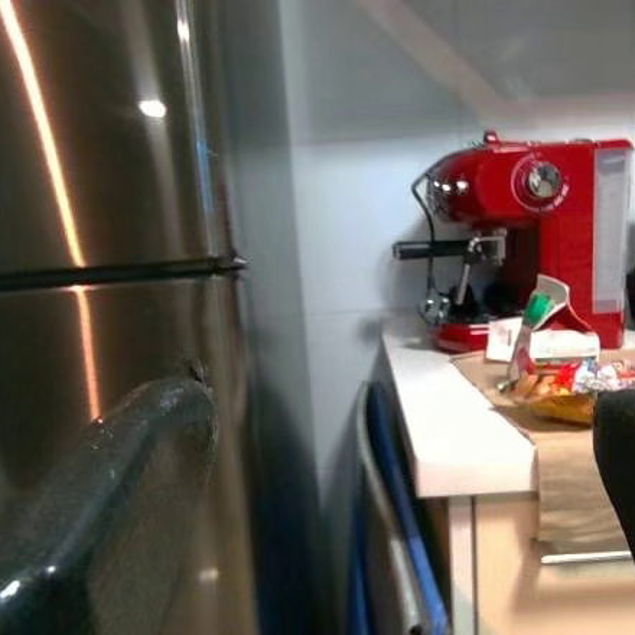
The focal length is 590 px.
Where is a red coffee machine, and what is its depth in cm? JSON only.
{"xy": [540, 208], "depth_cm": 73.6}
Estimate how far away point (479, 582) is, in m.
0.470
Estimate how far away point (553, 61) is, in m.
0.889
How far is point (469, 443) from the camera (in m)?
0.466
